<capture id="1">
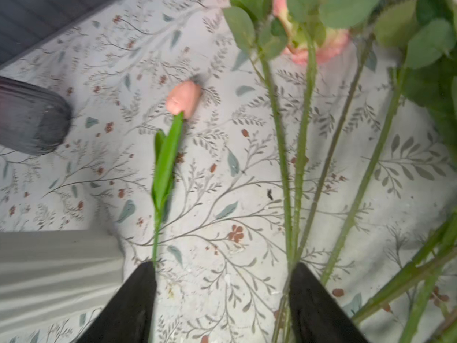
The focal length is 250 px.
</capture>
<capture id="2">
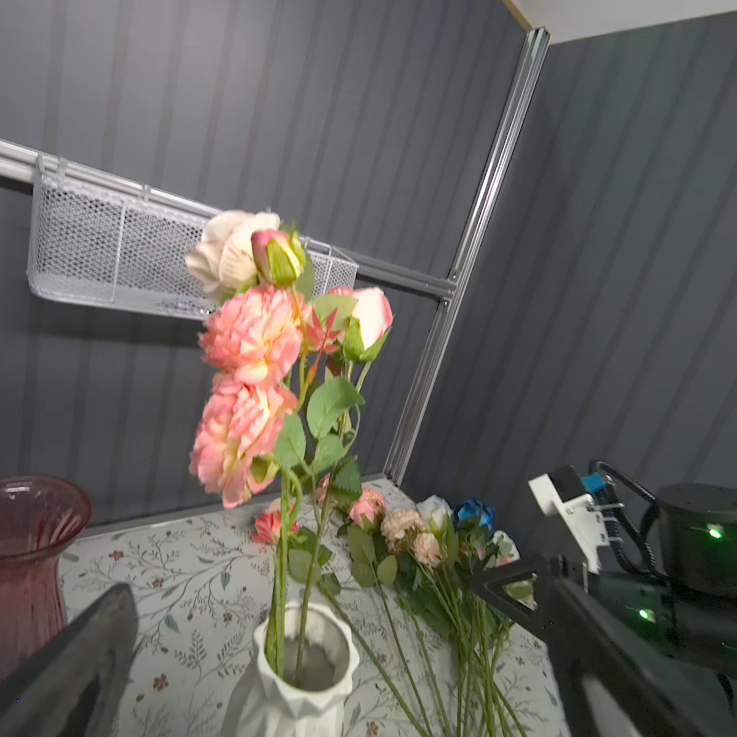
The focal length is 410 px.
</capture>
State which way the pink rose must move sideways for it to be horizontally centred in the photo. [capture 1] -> left
